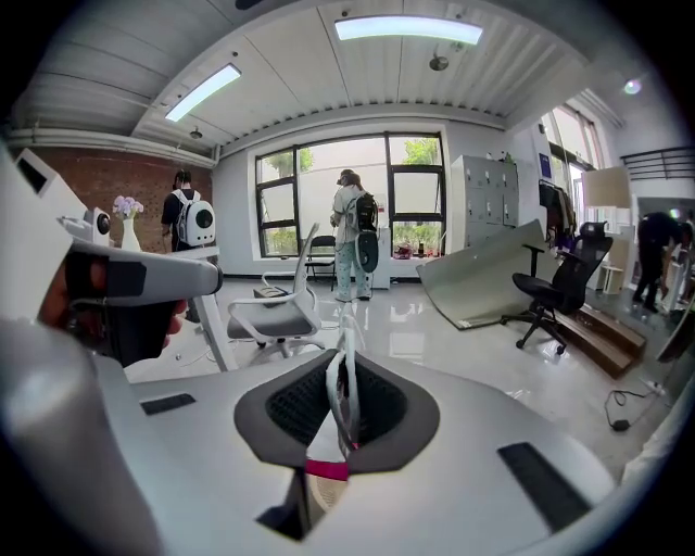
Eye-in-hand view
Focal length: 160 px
How far away does the spot at pixel (285, 230) sit from the point where this was shot? (in feet) No need to be exact. Leave out the unit.
10
Figure out the depth difference between the spot at pixel (272, 236) and the closer spot at pixel (258, 335)
(in feet) No need to be exact. Leave out the unit.
8
closer to camera: the spot at pixel (404, 209) or the spot at pixel (469, 368)?
spot at pixel (469, 368)
please estimate depth for the spot at pixel (417, 355)
(in feet) No need to be exact. Leave out the unit.
3
depth from camera for the spot at pixel (332, 323)
(in feet) No need to be exact. Leave out the unit.
5
